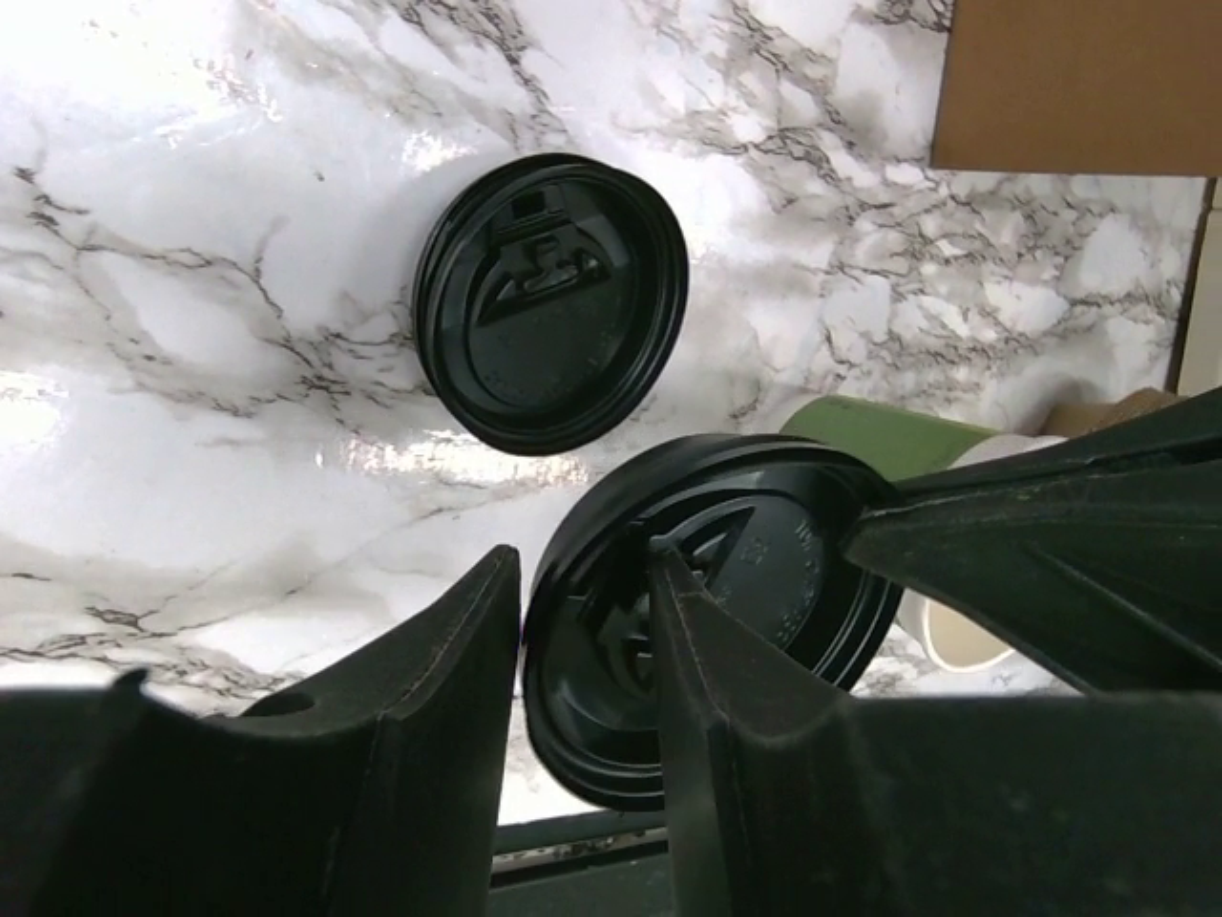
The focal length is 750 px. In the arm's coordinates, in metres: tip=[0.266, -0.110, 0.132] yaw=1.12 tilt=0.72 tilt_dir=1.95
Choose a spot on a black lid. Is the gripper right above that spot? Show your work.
Black lid: at (554, 266)
Where the gripper would land: (584, 562)
Error right in the image: about 0.042 m (measured in the arm's xy plane; from this camera angle, the point appears left of the landing spot)
Error up in the image: about 0.046 m
Image right, in the arm's axes = (cos(yaw), sin(yaw)) = (cos(1.12), sin(1.12)) = (0.436, 0.900)
Image up, in the arm's axes = (-sin(yaw), cos(yaw)) = (-0.900, 0.436)
Move = error right * image right + error up * image up = 0.042 * (0.436, 0.900) + 0.046 * (-0.900, 0.436) = (-0.023, 0.058) m
New position = tip + move = (0.266, -0.110) + (-0.023, 0.058) = (0.243, -0.052) m
Length of the move = sqrt((-0.023)^2 + 0.058^2) = 0.062 m
Lined up (within 0.02 m)? 0.062 >= 0.02, so no
